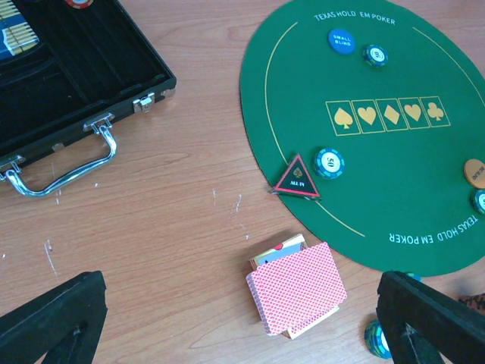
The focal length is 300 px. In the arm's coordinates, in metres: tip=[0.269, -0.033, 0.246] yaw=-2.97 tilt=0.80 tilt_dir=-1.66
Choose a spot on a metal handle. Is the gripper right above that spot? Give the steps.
Metal handle: pixel (12, 174)
Going straight down, the gripper lands at: (184, 287)
Offset right in the picture ≈ -0.172 m
Offset up in the picture ≈ 0.100 m
Picture right, in the arm's axes = (cos(yaw), sin(yaw)) = (cos(-2.97), sin(-2.97)) = (-0.985, -0.171)
Picture up, in the arm's axes = (-sin(yaw), cos(yaw)) = (0.171, -0.985)
Move = offset right × picture right + offset up × picture up = -0.172 × (-0.985, -0.171) + 0.100 × (0.171, -0.985) = (0.187, -0.069) m
New position = tip + move = (0.269, -0.033) + (0.187, -0.069) = (0.456, -0.102) m
Length of the move = √(0.187² + (-0.069)²) = 0.199 m
Lined up (within 0.02 m)? 0.199 ≥ 0.02, so no
